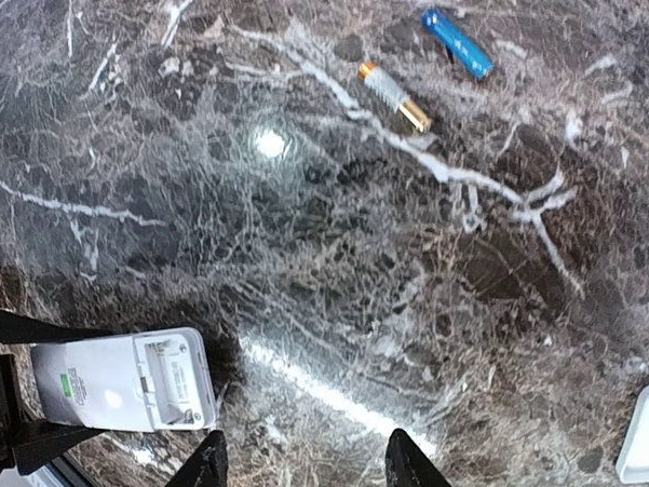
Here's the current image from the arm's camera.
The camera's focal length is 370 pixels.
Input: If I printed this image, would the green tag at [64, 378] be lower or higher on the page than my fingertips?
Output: In the image, the green tag at [64, 378] appears higher than the fingertips.
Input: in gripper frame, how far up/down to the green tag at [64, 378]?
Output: The gripper's vertical error to the green tag at [64, 378], expressed in its own frame, is 6.0 centimetres down.
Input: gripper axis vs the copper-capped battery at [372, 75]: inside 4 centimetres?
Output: No
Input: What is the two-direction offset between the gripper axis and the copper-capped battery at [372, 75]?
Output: The gripper should go 2.9 centimetres right and 9.7 centimetres up.
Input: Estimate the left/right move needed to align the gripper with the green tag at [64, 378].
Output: Approximately 15.0 centimetres left.
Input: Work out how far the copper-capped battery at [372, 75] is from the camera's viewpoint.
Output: Around 15.2 centimetres.
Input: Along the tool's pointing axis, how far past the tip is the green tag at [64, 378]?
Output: Around 7.6 centimetres to go.
